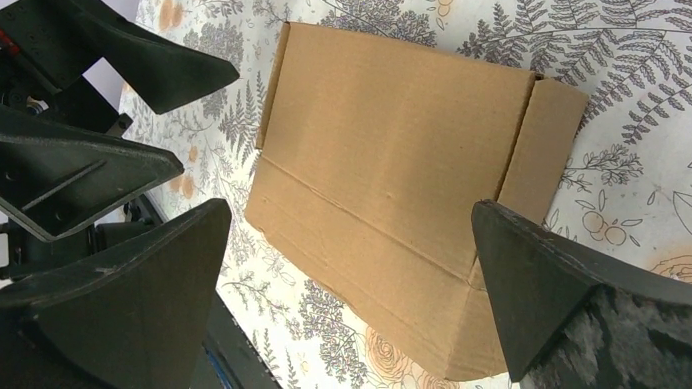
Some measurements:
lateral gap from the jaws to the box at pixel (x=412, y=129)	Right by 29mm.
tool tip to the box along axis	59mm.
